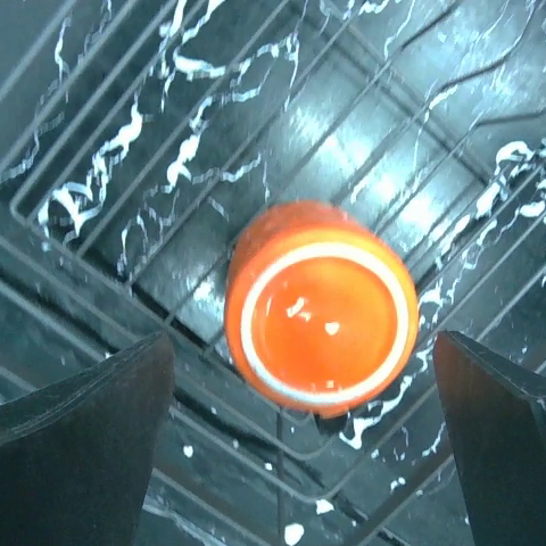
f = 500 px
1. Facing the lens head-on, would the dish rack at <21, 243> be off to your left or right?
right
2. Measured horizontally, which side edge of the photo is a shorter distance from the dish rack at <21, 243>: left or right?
left
